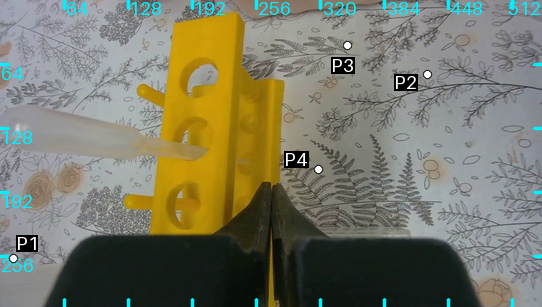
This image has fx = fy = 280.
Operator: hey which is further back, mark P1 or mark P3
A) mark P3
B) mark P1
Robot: B) mark P1
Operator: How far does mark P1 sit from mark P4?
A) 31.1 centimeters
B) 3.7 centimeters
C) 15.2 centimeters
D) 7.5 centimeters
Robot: A) 31.1 centimeters
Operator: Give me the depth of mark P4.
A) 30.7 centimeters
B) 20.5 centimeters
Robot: B) 20.5 centimeters
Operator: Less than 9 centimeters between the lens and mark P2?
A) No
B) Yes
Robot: A) No
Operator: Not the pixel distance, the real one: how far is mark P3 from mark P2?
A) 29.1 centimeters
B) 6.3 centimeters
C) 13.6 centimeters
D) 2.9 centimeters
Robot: B) 6.3 centimeters
